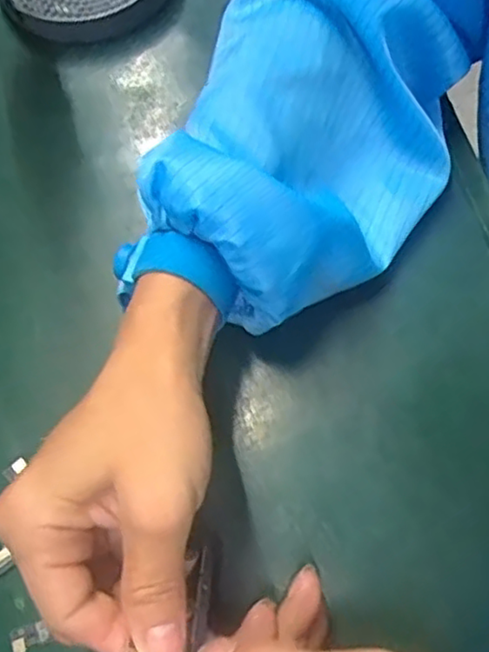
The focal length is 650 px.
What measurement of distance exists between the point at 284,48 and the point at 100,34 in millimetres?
143

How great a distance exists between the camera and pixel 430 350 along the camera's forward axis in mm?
321

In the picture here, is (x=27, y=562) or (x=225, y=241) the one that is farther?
(x=225, y=241)

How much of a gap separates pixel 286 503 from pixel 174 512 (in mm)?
100

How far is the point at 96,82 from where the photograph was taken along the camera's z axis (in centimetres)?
38.1

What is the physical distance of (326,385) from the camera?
12.52 inches

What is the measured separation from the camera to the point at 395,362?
0.321 meters

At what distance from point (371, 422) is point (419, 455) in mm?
27

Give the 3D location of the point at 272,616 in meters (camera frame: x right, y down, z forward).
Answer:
(0.011, 0.111, 0.253)

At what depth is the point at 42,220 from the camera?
361 millimetres

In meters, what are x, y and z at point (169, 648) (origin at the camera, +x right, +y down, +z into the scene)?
(-0.025, 0.110, 0.227)

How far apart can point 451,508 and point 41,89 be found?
1.056 feet

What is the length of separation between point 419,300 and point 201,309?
0.414 feet

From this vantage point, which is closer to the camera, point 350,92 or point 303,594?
point 303,594

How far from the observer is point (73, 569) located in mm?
226

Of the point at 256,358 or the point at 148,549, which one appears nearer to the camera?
the point at 148,549

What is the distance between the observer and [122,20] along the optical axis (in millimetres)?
378

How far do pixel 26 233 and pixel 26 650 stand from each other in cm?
20.3

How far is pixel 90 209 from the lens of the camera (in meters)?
0.359

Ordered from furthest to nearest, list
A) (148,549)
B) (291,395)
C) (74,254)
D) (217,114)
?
1. (74,254)
2. (291,395)
3. (217,114)
4. (148,549)

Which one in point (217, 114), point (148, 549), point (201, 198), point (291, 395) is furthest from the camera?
point (291, 395)

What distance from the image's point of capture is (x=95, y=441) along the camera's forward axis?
22.6cm

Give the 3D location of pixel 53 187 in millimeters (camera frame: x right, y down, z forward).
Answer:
(-107, -78, 369)
